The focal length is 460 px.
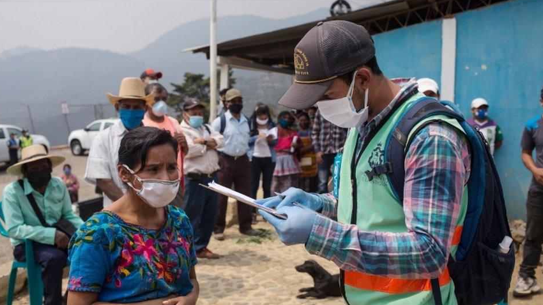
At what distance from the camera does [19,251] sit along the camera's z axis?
3.87 metres

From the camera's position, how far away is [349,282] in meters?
1.67

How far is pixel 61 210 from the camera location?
4.11m

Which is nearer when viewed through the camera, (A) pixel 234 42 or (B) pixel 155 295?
(B) pixel 155 295

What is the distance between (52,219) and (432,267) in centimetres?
357

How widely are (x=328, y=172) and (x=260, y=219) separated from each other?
145cm

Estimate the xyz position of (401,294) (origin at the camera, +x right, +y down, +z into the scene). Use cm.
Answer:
(44, 48, 154)

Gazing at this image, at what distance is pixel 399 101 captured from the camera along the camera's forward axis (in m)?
1.56

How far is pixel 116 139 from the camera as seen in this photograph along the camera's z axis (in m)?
3.98

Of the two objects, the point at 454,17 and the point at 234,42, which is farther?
the point at 234,42

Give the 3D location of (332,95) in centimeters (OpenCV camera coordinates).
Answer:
(20, -19, 153)

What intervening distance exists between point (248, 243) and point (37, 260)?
10.6 ft

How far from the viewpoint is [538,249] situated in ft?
14.9

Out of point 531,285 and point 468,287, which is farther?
point 531,285

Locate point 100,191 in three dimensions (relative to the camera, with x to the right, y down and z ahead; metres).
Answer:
(-1.95, 0.44, 5.23)

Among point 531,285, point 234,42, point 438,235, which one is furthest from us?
point 234,42

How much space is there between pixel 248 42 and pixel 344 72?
9948 millimetres

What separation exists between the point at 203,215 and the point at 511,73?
452 centimetres

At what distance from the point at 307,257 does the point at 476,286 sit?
451 centimetres

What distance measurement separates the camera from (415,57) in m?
7.45

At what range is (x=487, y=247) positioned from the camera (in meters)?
1.55

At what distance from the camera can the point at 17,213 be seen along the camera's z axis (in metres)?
3.79

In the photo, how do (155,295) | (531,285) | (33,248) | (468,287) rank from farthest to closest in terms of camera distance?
(531,285)
(33,248)
(155,295)
(468,287)
